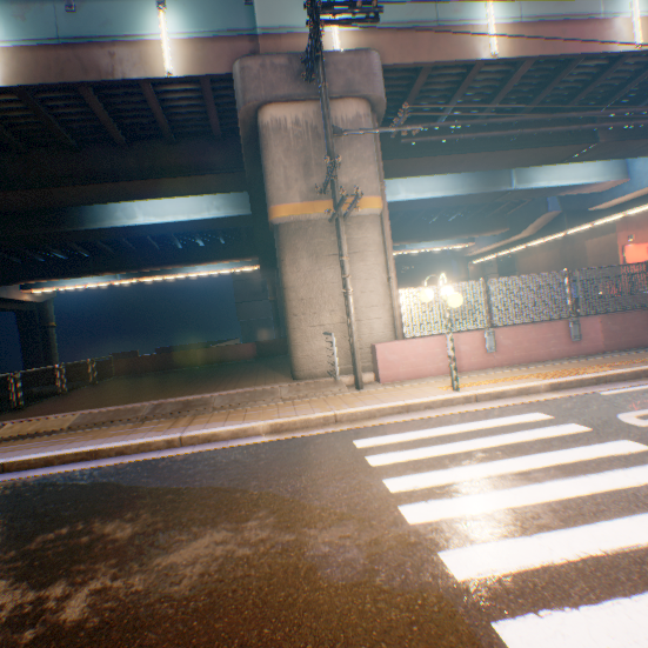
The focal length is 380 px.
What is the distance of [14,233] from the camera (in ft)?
59.2

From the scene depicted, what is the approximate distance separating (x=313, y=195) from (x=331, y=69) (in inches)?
141

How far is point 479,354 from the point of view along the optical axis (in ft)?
31.9

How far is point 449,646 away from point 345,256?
24.8 ft

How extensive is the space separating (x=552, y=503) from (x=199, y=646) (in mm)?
3188

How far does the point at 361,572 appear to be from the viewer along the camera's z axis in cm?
289

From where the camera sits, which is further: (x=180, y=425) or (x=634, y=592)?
(x=180, y=425)

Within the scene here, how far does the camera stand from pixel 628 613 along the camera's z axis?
2.32 m

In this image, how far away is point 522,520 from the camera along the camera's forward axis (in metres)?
3.38

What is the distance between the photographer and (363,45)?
11.7 meters

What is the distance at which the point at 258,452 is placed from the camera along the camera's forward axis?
19.5ft

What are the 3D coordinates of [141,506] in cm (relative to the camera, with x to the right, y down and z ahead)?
(-219, 219, 439)

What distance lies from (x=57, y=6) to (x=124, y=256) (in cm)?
2111

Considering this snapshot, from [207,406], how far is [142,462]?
2.68 metres

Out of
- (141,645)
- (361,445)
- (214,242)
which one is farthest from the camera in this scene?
(214,242)

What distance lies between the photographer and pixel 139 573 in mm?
3112

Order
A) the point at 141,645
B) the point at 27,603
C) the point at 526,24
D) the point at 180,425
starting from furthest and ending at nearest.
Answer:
the point at 526,24 > the point at 180,425 > the point at 27,603 > the point at 141,645

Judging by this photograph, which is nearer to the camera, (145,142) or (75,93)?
(75,93)

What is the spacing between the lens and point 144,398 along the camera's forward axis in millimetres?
10461

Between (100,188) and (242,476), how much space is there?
45.4ft

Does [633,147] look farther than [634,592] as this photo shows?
Yes

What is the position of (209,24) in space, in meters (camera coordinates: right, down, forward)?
(-3.37, -8.80, 10.93)

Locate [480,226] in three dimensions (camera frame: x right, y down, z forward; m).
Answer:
(13.59, -8.52, 33.76)
